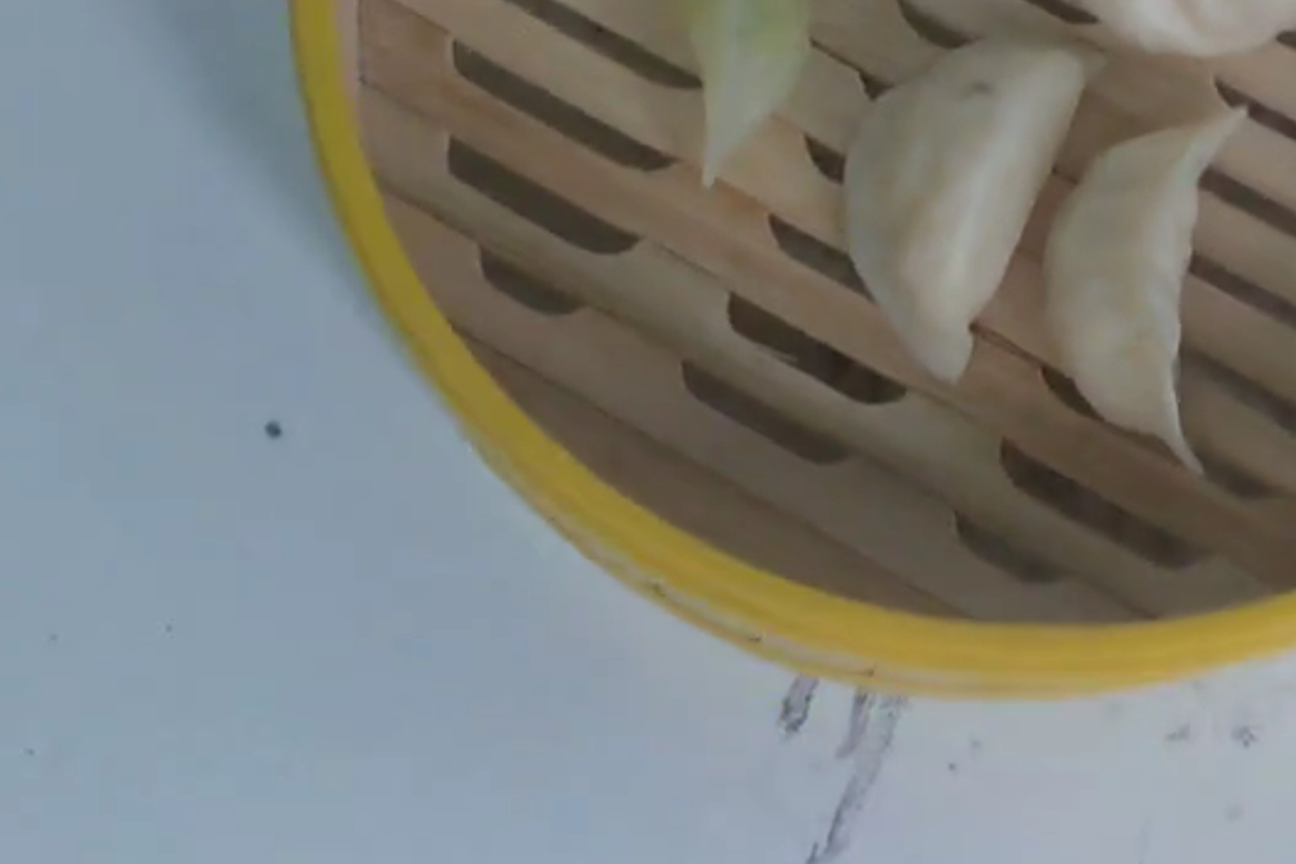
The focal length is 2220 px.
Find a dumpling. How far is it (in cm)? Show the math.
Position in the image: (956, 143)
Opposite edges: (883, 315), (1000, 41)
Apparent size = √((1000 − 883)² + (315 − 41)²) = 298 px
Real size ≈ 4.6 cm
Depth = focal length × real size / apparent size = 2220 × 4.6 / 298 = 34.3 cm
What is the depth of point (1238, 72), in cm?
36.0
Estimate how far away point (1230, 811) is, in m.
0.363
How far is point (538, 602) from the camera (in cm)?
37.3
